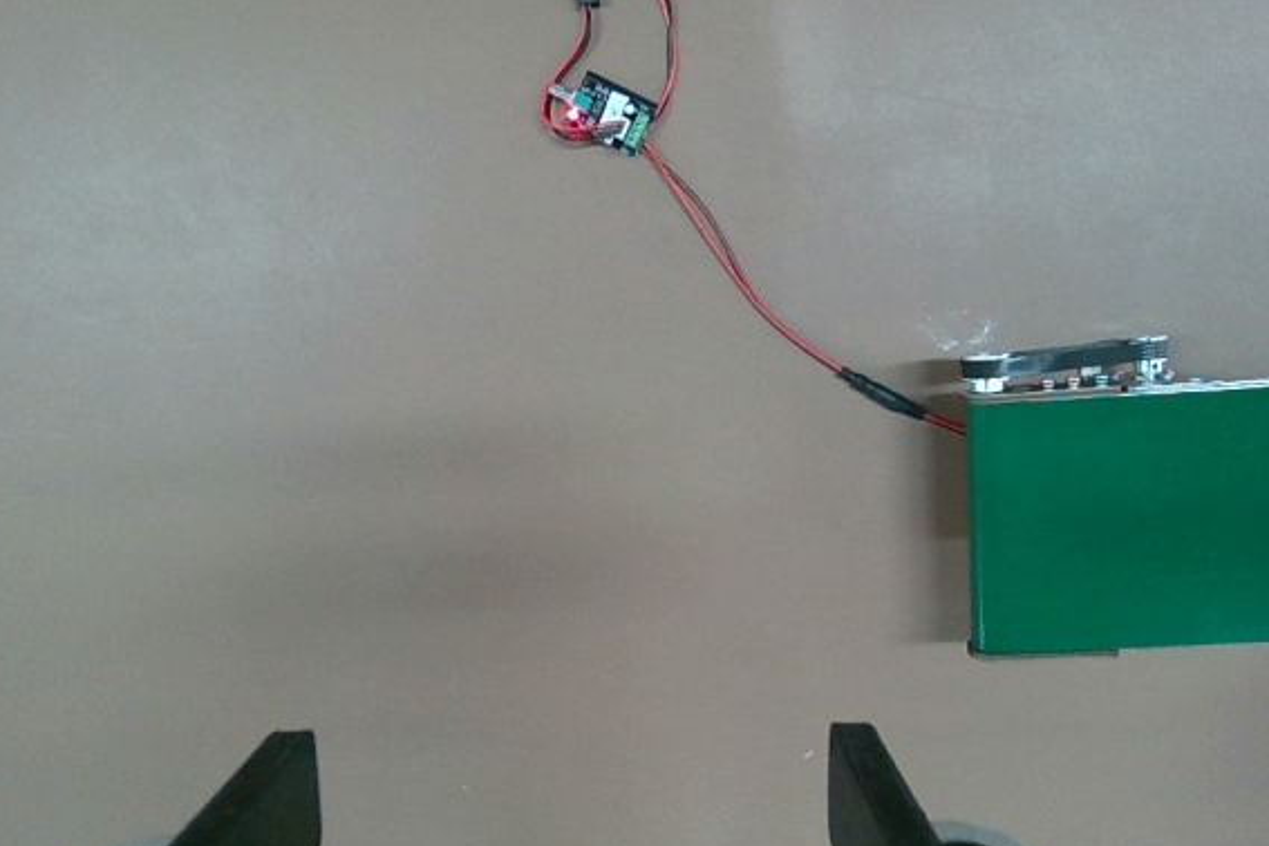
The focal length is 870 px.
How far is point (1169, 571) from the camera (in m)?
0.483
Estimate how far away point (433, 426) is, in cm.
58.7
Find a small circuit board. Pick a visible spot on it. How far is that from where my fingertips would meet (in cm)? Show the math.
Where the fingertips would meet: at (579, 747), depth ≈ 16.4 cm
Small circuit board: at (598, 101), depth ≈ 52.8 cm
Ahead = object depth - fingertip depth = 52.8 - 16.4 = 36.4 cm
Right of the fingertips ≈ -1.1 cm
Down from the fingertips ≈ -25.6 cm
Total distance = sqrt(ahead^2 + right^2 + down^2) = sqrt(36.4^2 + (-1.1)^2 + (-25.6)^2) = 44.5 cm
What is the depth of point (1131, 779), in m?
0.582
